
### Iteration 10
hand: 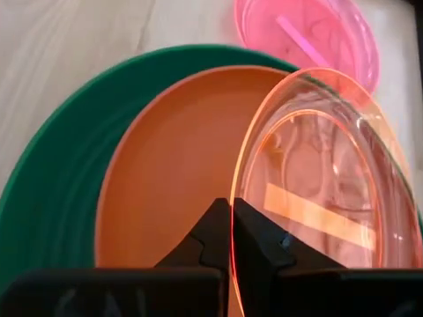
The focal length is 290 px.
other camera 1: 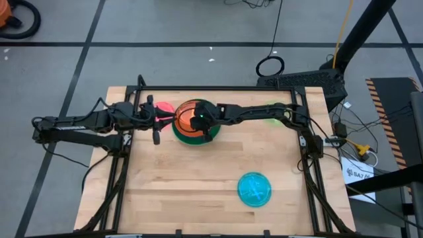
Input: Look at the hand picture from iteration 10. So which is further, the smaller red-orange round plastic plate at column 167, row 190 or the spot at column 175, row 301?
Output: The smaller red-orange round plastic plate at column 167, row 190 is farther.
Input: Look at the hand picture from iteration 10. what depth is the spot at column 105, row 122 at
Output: 146 millimeters, roughly.

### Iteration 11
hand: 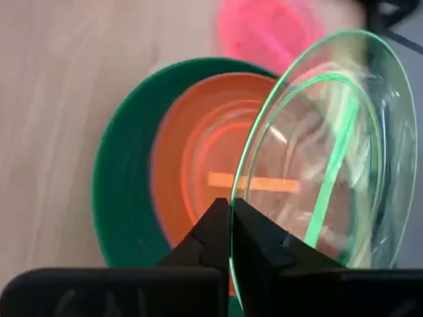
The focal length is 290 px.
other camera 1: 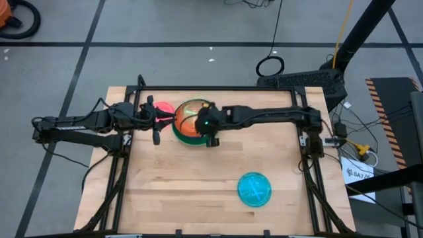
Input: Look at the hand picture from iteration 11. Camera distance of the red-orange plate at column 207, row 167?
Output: Close to 244 millimeters.
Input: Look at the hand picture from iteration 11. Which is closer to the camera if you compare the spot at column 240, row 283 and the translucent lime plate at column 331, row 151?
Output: The spot at column 240, row 283 is nearer the lens.
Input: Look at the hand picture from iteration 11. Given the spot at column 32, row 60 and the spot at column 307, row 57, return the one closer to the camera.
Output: The spot at column 307, row 57 is closer.
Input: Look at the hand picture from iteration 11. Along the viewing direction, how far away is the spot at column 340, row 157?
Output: It's 145 millimeters away.
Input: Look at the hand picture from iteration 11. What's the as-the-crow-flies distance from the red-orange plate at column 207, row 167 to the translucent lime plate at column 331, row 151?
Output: About 119 millimeters apart.
